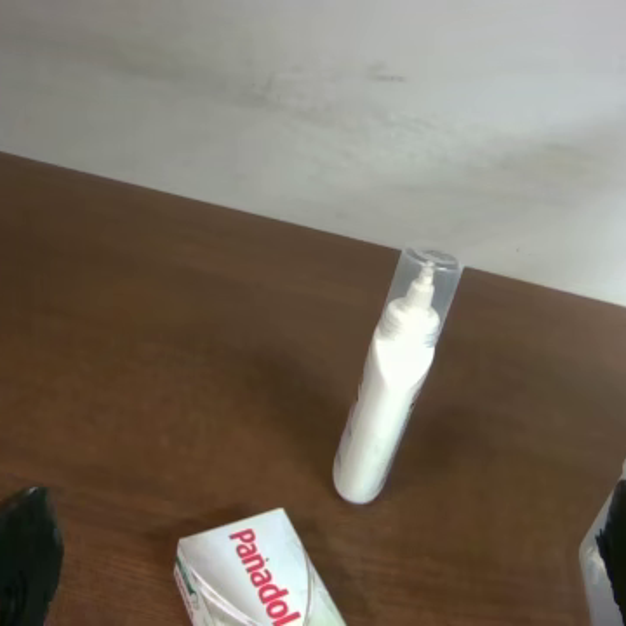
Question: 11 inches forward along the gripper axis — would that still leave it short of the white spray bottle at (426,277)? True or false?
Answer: false

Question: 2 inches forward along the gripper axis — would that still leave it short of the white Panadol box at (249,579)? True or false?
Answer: true

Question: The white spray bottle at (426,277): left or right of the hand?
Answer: right

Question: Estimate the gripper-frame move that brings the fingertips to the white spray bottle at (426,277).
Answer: 1.6 inches to the right, 1.0 inches down, 6.6 inches forward

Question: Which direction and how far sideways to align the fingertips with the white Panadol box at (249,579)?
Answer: 1.4 inches to the left

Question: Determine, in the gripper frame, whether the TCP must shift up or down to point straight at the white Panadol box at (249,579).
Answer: down

